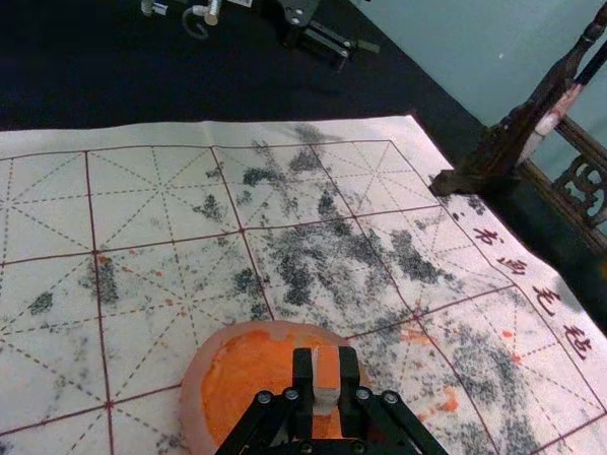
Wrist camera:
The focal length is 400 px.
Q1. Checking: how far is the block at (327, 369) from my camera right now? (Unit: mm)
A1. I'd estimate 142 millimeters.

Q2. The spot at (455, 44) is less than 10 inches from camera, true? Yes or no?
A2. No.

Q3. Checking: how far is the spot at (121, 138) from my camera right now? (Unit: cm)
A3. The depth is 33.5 centimeters.

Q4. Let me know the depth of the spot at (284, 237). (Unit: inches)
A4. 12.0 inches.

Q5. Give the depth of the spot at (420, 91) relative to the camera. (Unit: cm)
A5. It's roughly 53.2 centimeters from the lens.

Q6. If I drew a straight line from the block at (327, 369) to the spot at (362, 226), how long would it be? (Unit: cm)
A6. Roughly 20.2 centimeters.

